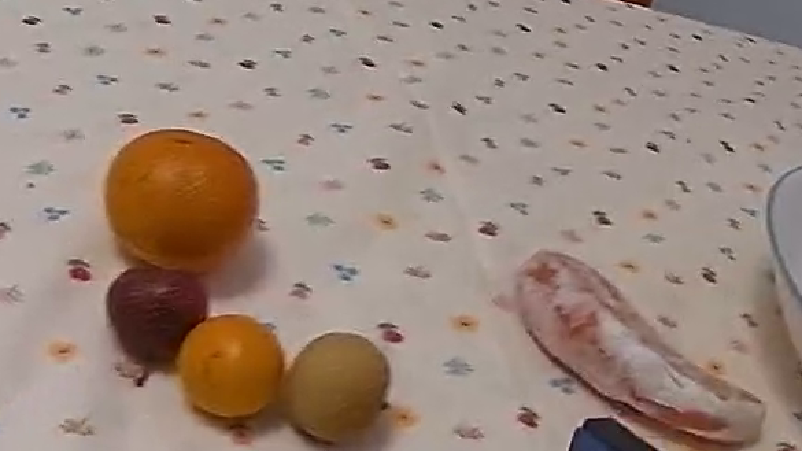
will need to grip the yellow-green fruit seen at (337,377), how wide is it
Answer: 24 millimeters
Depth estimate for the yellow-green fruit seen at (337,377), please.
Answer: 239 millimeters
